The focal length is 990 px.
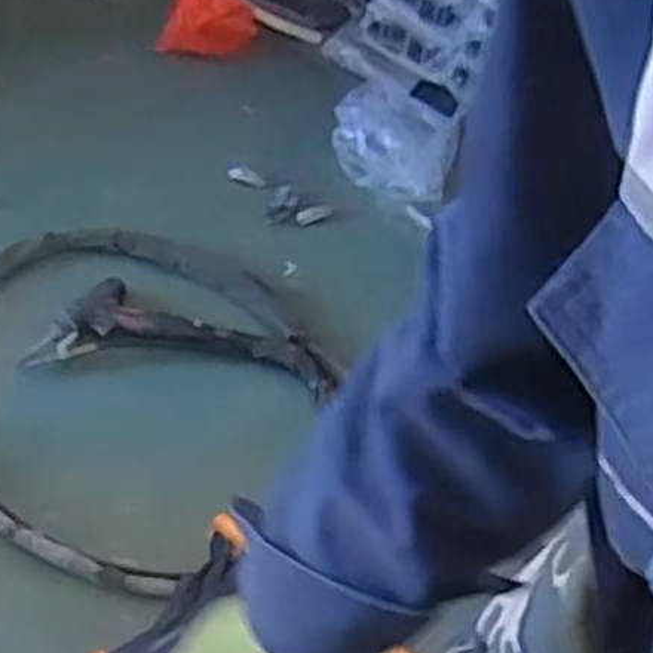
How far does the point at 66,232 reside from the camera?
1.61m

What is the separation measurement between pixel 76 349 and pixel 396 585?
1089 mm

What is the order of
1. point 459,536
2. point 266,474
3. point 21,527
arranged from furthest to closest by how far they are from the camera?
point 266,474 → point 21,527 → point 459,536

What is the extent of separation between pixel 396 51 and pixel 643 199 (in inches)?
63.97

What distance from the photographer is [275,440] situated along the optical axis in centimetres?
146.0

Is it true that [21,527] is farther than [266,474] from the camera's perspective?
No

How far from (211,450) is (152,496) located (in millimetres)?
115

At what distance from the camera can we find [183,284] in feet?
5.24

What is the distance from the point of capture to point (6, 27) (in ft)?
6.22

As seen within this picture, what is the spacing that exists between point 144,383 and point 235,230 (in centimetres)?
32.3

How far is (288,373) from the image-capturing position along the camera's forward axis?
152.8 centimetres

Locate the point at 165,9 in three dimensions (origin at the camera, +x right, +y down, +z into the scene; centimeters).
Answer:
(-31.2, -59.1, 197.5)

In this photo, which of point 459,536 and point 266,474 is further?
point 266,474

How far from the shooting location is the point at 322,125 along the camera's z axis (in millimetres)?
1782

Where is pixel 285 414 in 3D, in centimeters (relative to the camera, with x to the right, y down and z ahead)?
(-6.2, 13.2, 148.8)

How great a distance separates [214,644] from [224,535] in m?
0.53

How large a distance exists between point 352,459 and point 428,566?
0.07 m

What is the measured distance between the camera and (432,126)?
175.0cm

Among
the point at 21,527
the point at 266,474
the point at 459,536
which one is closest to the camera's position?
the point at 459,536

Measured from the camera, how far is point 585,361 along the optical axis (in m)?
0.32

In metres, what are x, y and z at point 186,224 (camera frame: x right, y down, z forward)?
(-0.233, -0.164, 1.663)

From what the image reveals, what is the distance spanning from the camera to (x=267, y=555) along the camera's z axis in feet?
1.71
